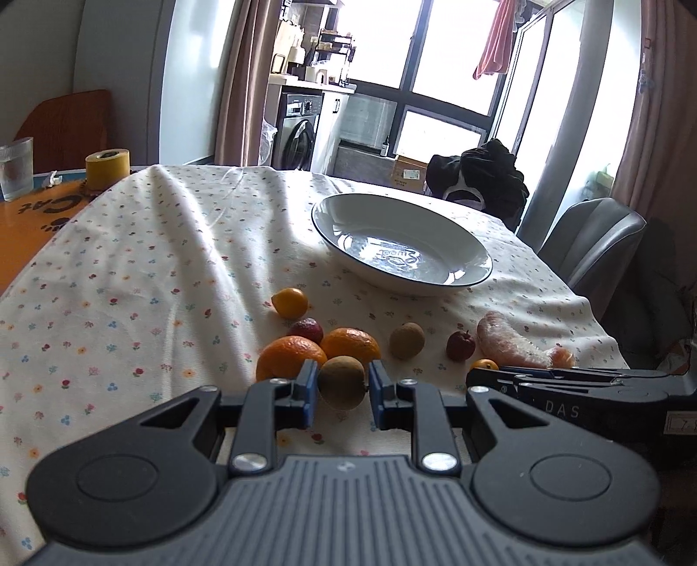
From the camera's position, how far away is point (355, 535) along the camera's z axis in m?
0.041

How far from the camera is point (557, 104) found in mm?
1203

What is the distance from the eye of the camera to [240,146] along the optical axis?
1185 millimetres

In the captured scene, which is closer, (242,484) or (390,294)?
(242,484)

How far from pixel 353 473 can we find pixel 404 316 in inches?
9.45

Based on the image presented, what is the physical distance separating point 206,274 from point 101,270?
0.366 feet

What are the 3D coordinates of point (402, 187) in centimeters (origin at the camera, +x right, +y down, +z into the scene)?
(47.6, -83.5, 252.5)

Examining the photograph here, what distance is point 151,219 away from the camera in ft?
1.113

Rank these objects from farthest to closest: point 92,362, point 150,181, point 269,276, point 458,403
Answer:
point 150,181 → point 269,276 → point 92,362 → point 458,403

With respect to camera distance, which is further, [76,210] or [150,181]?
[150,181]

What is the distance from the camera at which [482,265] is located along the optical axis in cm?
33.9

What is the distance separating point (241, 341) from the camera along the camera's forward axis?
0.213m

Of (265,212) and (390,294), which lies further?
(265,212)

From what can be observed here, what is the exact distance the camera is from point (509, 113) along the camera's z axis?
2.026m

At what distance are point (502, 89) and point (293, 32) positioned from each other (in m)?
1.832

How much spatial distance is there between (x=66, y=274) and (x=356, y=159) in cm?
286.4

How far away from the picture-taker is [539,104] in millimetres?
1454

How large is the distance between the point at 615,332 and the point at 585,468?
1.506 m

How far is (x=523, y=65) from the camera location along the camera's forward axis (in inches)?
68.16

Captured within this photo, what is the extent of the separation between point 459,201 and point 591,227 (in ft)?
1.908

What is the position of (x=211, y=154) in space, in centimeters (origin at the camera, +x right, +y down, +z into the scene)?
(-53.2, -54.1, 113.6)

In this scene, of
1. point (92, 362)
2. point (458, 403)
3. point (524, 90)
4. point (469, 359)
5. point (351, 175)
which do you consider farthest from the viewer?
point (351, 175)

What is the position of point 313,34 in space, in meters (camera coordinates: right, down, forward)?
(-0.272, -2.287, 2.221)
